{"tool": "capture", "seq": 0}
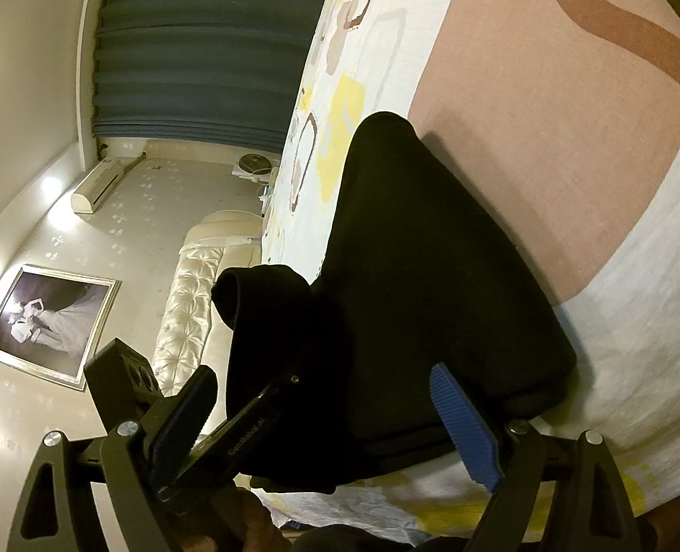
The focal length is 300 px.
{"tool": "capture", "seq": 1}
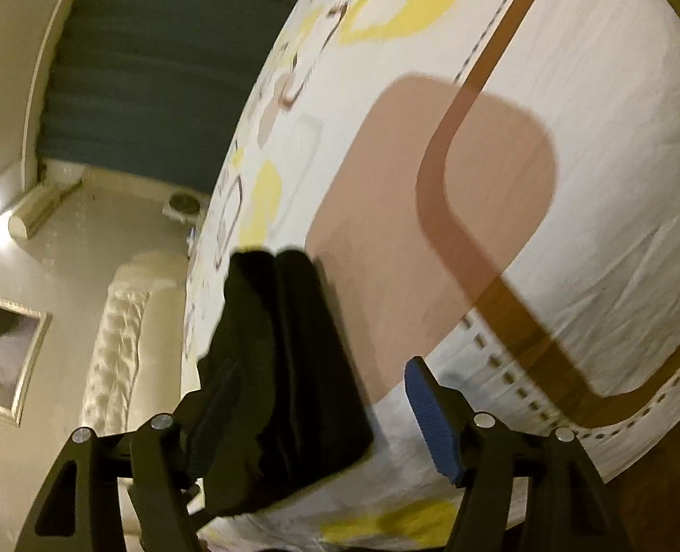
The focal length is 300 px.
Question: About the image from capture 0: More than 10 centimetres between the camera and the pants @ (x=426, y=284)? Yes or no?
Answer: yes

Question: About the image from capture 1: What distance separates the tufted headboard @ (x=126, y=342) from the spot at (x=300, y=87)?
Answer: ~165.5 centimetres

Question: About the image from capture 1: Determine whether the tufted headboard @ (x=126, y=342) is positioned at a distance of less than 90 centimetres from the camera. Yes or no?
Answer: no

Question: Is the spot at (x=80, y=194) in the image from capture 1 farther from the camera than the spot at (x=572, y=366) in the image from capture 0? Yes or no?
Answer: yes

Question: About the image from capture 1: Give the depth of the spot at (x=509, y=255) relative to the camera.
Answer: ~11.0 centimetres

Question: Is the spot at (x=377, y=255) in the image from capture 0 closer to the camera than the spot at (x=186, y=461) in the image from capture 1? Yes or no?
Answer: no

